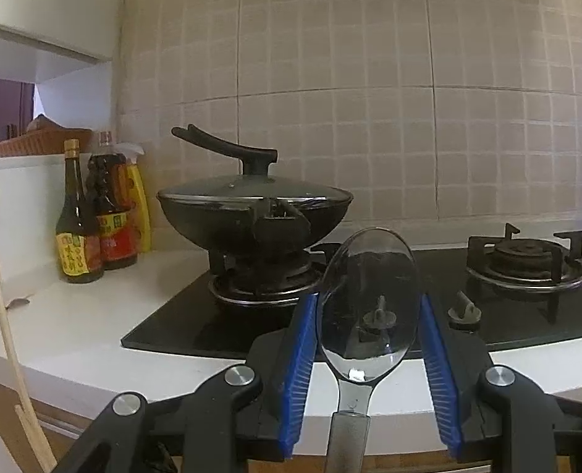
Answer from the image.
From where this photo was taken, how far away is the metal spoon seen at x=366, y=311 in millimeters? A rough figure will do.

114 mm

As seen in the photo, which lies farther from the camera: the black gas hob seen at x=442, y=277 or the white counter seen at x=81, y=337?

the black gas hob

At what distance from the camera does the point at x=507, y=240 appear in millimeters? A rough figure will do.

567 mm

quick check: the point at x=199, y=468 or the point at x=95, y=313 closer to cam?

the point at x=199, y=468

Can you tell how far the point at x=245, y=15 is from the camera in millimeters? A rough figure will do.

794 mm

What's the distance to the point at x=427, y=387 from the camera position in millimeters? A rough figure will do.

303 mm

